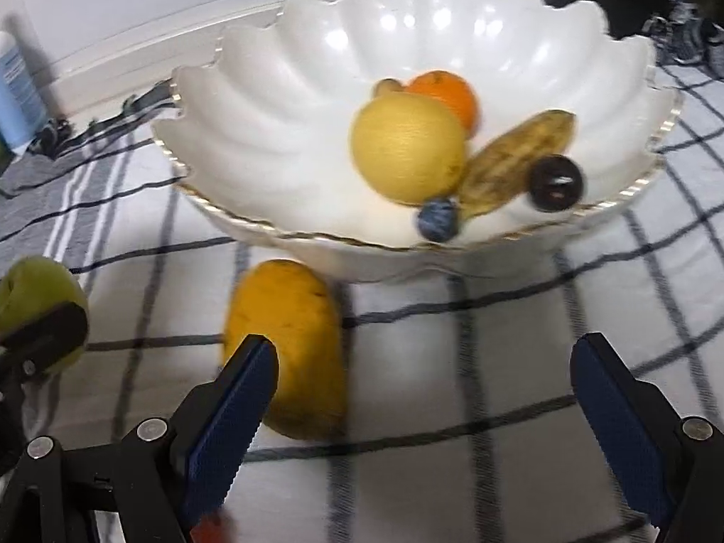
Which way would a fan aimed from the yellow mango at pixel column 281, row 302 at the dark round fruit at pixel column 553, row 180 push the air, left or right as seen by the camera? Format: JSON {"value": "right"}
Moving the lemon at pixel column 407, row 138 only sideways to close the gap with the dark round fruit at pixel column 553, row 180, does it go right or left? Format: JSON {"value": "right"}
